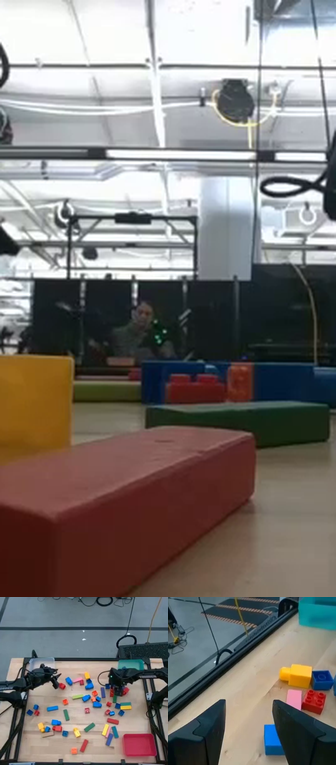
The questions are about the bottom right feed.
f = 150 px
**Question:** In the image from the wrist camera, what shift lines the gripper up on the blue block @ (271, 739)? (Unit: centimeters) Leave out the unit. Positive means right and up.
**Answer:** [+3.7, -8.3]

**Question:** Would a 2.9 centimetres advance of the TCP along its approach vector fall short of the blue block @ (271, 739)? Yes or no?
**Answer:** Yes

